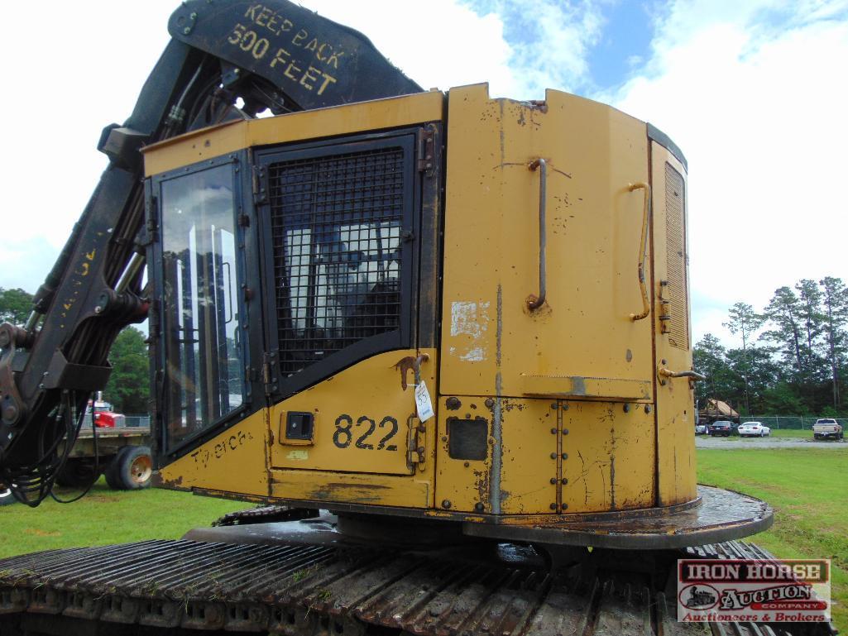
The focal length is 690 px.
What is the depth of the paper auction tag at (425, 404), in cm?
341.4
